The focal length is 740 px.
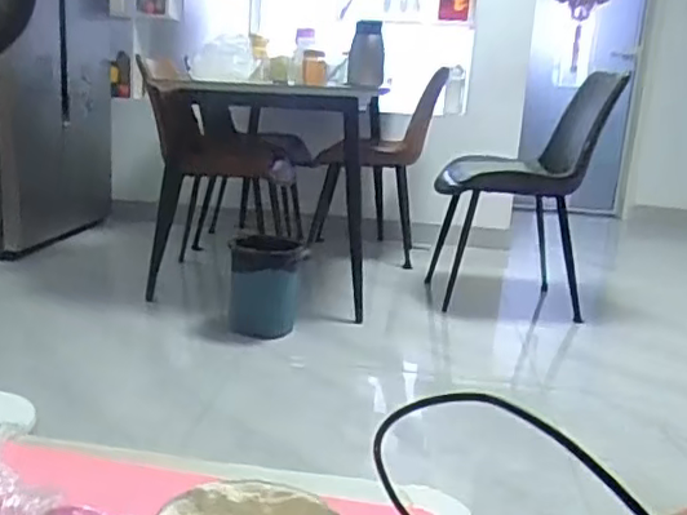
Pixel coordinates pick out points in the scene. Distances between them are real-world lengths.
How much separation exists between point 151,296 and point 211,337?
0.520 m

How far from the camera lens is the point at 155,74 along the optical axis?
91.02 inches

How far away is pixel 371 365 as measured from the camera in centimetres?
204.5

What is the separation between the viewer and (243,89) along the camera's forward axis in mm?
2117

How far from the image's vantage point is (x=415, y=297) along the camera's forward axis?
283.9 centimetres

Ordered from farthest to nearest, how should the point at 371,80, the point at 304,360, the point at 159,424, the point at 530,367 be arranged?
the point at 371,80 > the point at 530,367 > the point at 304,360 > the point at 159,424

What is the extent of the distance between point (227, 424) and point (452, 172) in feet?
4.575

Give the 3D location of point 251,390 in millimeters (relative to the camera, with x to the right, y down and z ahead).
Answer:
(-215, 306, 1690)

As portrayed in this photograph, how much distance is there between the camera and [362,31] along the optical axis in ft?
8.975

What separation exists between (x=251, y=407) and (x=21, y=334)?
2.246 feet

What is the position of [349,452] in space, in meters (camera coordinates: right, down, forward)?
(0.009, 0.426, 1.629)

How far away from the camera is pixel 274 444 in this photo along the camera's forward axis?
1.598 metres

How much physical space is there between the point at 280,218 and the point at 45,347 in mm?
1167

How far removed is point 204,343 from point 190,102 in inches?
30.11

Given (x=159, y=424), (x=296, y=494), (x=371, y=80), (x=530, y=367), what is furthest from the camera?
(x=371, y=80)

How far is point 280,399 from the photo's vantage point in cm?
170.0

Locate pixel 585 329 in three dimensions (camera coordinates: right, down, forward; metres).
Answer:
(0.769, 0.234, 2.500)

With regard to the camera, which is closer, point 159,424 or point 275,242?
point 159,424

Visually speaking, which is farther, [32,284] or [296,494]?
[32,284]

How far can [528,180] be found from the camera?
2460mm

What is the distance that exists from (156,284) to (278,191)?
545mm

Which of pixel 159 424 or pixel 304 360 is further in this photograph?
pixel 304 360

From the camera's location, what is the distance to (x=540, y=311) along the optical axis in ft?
9.081
